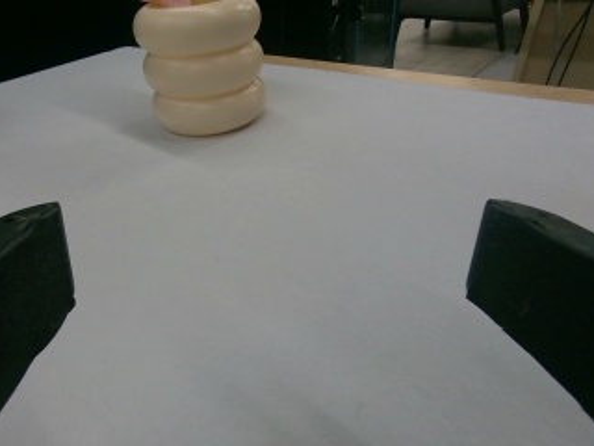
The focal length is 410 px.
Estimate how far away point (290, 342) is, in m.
0.165
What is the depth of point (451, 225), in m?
0.214
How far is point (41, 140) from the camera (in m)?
0.379
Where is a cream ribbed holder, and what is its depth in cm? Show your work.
Position in the image: (205, 58)
Endpoints: (145, 72), (260, 62)
Apparent size = √((260 - 145)² + (72 - 62)²) = 115 px
True size ≈ 9.4 cm
Depth = focal length · true size / apparent size = 410 · 9.4 / 115 = 33.5 cm
